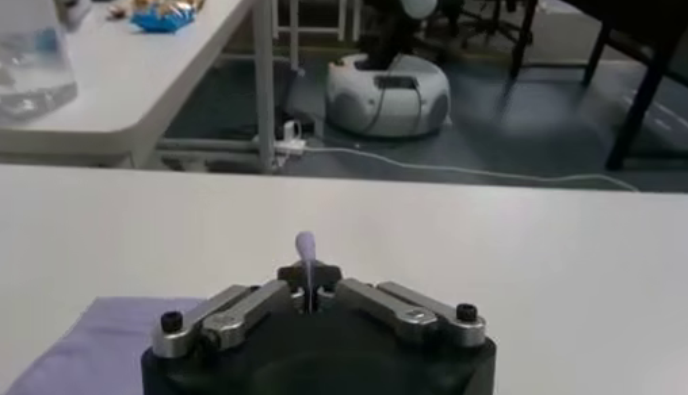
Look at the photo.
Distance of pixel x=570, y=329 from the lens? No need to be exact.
about 9 inches
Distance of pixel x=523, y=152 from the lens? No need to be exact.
about 83 inches
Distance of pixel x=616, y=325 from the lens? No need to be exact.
about 9 inches
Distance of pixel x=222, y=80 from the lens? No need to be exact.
about 104 inches
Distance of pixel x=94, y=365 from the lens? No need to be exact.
about 8 inches
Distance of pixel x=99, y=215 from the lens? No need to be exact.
about 11 inches
